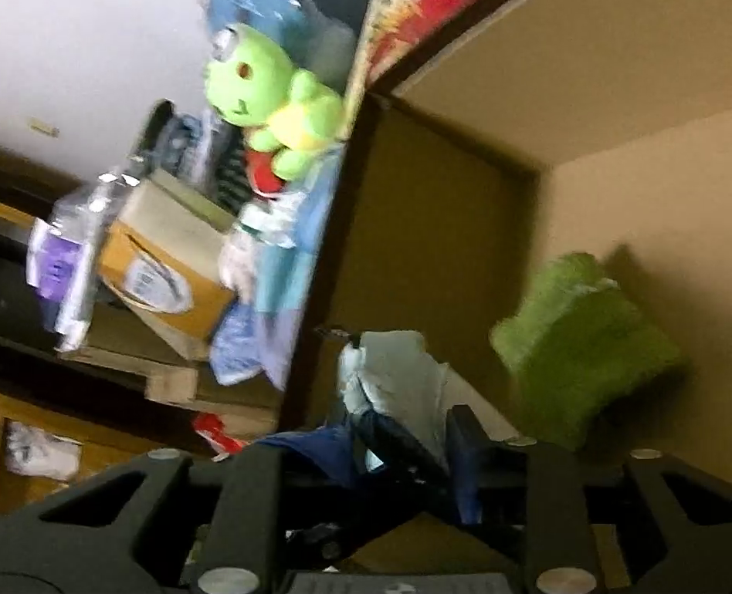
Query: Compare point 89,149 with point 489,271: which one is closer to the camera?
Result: Point 489,271
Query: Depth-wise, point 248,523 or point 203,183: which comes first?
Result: Point 248,523
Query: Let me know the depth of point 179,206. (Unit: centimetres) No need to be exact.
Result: About 70 cm
